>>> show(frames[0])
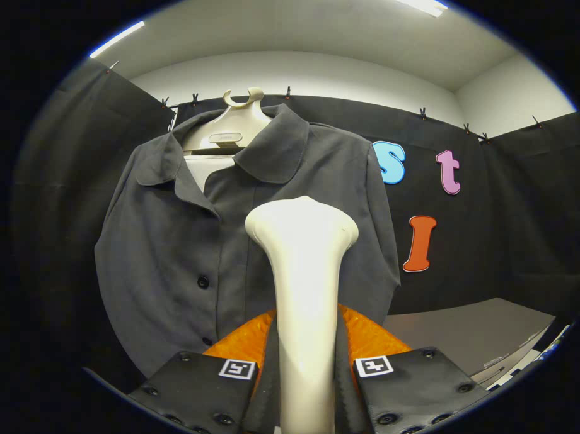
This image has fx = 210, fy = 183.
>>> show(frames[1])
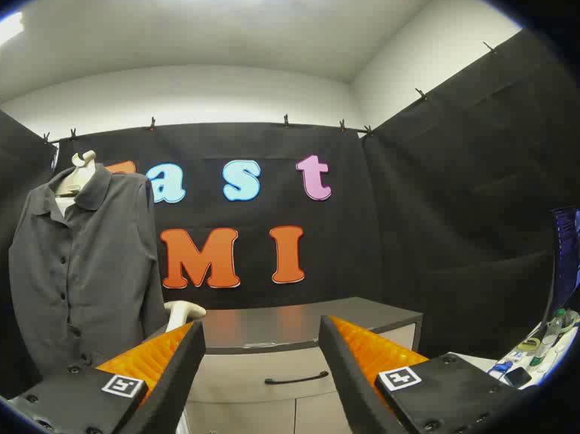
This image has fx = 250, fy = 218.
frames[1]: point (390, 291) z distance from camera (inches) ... 51
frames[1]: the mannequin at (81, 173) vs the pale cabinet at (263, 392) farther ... mannequin
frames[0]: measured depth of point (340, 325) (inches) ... 4
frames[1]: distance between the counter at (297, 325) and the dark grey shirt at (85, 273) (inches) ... 19
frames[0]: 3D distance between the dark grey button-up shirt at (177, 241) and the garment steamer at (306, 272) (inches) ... 7
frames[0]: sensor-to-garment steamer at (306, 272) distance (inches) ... 5
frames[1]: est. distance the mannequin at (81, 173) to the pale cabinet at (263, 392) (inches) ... 29
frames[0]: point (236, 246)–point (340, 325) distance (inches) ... 6
